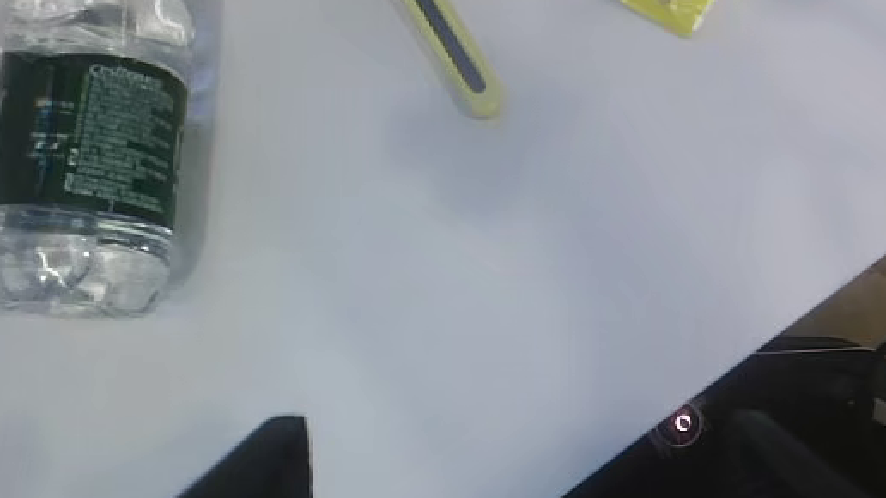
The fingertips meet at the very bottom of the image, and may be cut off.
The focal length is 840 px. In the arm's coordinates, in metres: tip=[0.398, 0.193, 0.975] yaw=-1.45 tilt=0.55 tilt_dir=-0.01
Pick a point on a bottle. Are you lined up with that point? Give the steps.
Bottle: pixel (97, 55)
Where the gripper would land: (464, 428)
Error right in the picture ≈ -0.124 m
Error up in the picture ≈ 0.120 m
Picture right, in the arm's axes = (cos(yaw), sin(yaw)) = (cos(-1.45), sin(-1.45)) = (0.121, -0.993)
Picture up, in the arm's axes = (-sin(yaw), cos(yaw)) = (0.993, 0.121)
Move = error right · picture right + error up · picture up = -0.124 · (0.121, -0.993) + 0.120 · (0.993, 0.121) = (0.104, 0.138) m
Target = tip + move = (0.398, 0.193) + (0.104, 0.138) = (0.502, 0.331) m
Length of the move = √(0.104² + 0.138²) = 0.173 m
Lined up (within 0.02 m)? 0.173 ≥ 0.02, so no
